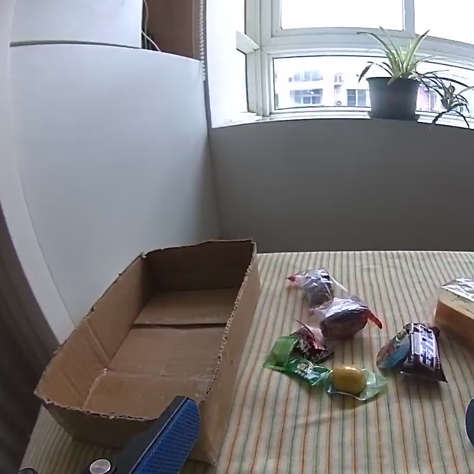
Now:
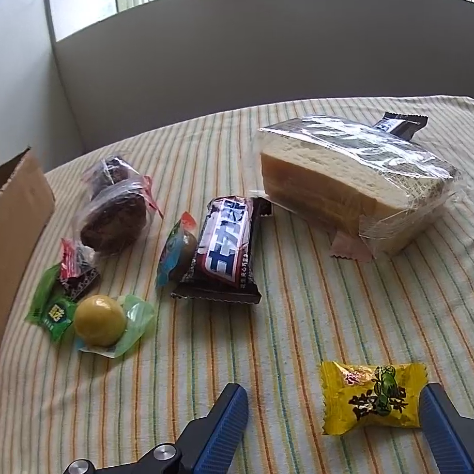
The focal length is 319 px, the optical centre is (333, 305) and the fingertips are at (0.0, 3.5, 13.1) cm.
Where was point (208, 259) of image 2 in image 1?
[421, 357]
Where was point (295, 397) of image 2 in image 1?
[464, 429]
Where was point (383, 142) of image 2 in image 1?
out of view
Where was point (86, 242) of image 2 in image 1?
[323, 329]
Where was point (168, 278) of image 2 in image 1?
[395, 364]
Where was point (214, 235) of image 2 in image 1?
[420, 345]
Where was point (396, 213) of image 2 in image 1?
out of view
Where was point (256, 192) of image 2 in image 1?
[427, 321]
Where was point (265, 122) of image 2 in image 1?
[417, 268]
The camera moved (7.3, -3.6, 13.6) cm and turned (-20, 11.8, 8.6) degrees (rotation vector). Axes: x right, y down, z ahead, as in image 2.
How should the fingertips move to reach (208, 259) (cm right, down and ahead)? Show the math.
Match in image 1: (421, 357)
Lens distortion: too large to triangulate
Estimated depth ≈ 13.2 cm
Right of the camera ≈ -5.5 cm
Down from the camera ≈ -2.0 cm
From the fingertips = (right, down, depth) − fingertips = (-5.5, -2.0, 13.2) − (0.0, 3.5, 13.1) = (-5.5, -5.5, 0.1) cm
Between the fingers? no
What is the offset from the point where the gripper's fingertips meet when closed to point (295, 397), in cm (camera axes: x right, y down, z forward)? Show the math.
Match in image 1: (464, 429)
Lens distortion: too large to triangulate
Estimated depth ≈ 11.6 cm
Right of the camera ≈ -1.4 cm
Down from the camera ≈ 3.5 cm
From the fingertips = (right, down, depth) − fingertips = (-1.4, 3.5, 11.6) − (0.0, 3.5, 13.1) = (-1.4, 0.0, -1.5) cm
Between the fingers? yes
